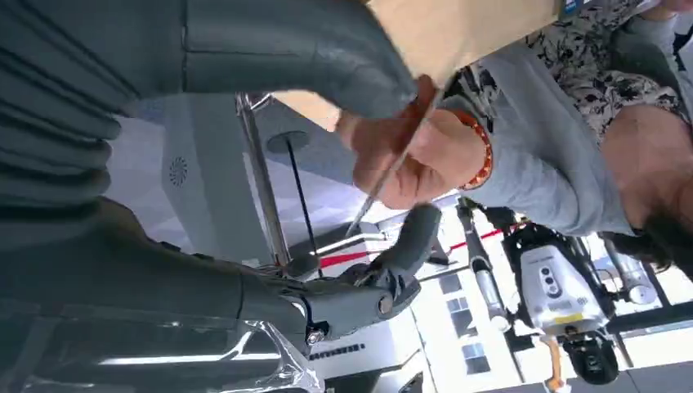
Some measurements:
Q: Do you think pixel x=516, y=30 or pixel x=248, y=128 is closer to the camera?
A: pixel x=516, y=30
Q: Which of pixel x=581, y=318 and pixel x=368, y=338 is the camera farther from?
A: pixel x=368, y=338
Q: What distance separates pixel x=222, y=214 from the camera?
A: ~1.07 m
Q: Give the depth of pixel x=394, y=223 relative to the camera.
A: ~6.05 m
